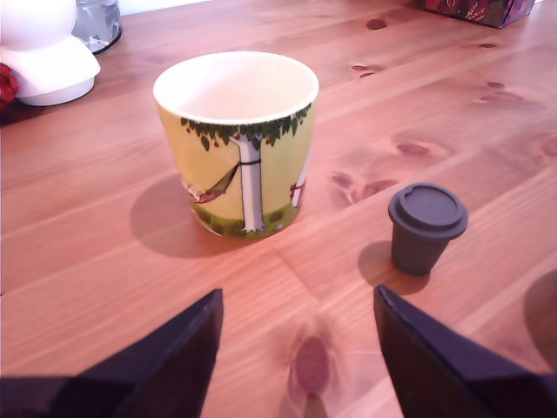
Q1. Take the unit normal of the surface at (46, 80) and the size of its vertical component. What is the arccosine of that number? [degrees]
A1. 73 deg.

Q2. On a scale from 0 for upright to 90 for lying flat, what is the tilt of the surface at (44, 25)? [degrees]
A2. 8 deg.

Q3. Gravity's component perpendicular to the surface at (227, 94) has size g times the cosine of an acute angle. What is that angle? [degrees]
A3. 82 deg.

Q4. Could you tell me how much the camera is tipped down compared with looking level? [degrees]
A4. 42 deg.

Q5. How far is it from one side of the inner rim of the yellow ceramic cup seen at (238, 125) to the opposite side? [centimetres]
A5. 8 cm.

